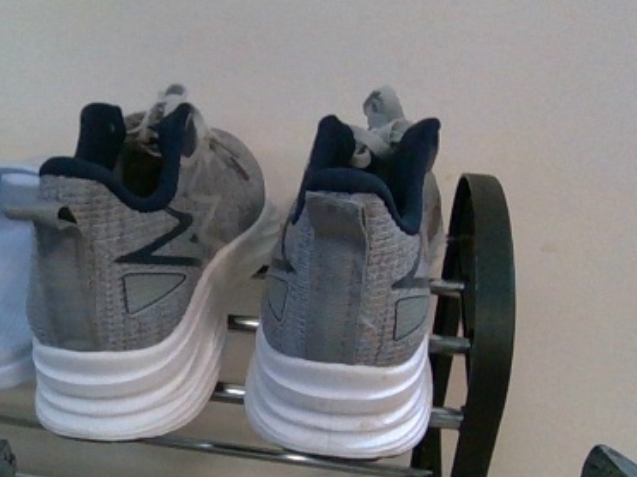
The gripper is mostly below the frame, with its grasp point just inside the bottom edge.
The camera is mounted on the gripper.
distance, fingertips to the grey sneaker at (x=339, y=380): 19 cm
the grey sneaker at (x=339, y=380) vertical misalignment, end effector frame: down 10 cm
